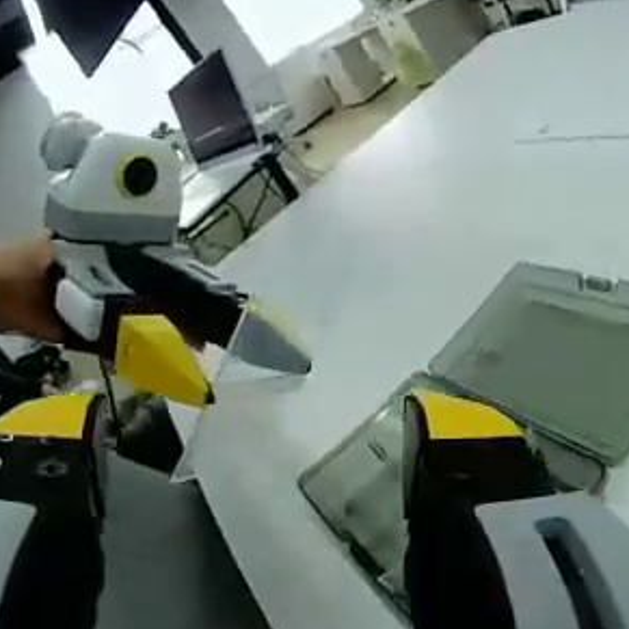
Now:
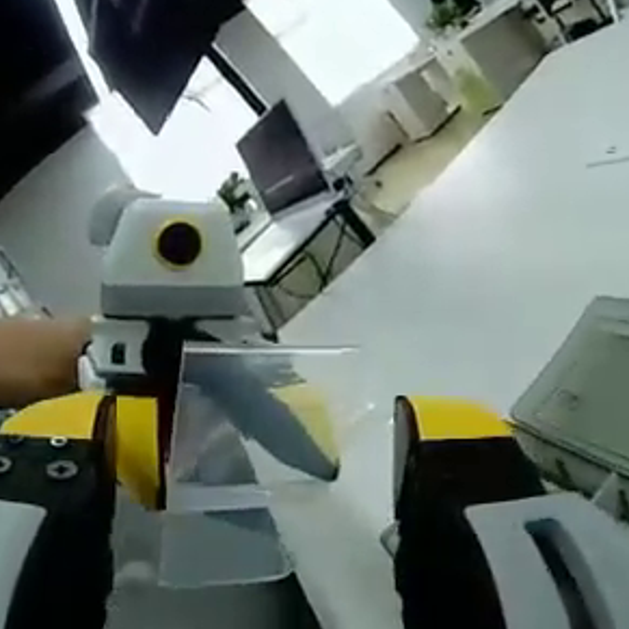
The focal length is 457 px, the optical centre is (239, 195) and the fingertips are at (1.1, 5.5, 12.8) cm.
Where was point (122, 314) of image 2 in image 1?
[80, 238]
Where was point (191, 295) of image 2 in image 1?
[144, 222]
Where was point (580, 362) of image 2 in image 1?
[499, 322]
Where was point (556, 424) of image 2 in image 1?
[474, 380]
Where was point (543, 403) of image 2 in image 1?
[462, 358]
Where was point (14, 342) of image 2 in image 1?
out of view
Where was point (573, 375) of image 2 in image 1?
[492, 334]
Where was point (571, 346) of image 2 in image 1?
[491, 307]
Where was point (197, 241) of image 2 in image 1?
[154, 174]
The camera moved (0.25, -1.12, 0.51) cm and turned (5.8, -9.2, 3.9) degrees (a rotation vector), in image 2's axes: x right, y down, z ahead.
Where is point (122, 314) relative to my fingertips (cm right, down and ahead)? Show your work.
In image 1: (80, 238)
Lens distortion: too large to triangulate
Estimated depth ~ 22.5 cm
Right of the camera ~ -6.1 cm
Down from the camera ~ 6.2 cm
Offset = (right, down, depth) - fingertips = (-6.1, 6.2, 22.5) - (1.1, 5.5, 12.8) = (-7.2, 0.7, 9.7) cm
If I closed now, would that point be between the fingertips? no
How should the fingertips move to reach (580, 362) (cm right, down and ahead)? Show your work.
In image 1: (499, 322)
Lens distortion: too large to triangulate
Estimated depth ~ 24.1 cm
Right of the camera ~ 24.2 cm
Down from the camera ~ 11.8 cm
Offset = (right, down, depth) - fingertips = (24.2, 11.8, 24.1) - (1.1, 5.5, 12.8) = (23.1, 6.3, 11.3) cm
If I closed now, would that point be between the fingertips? no
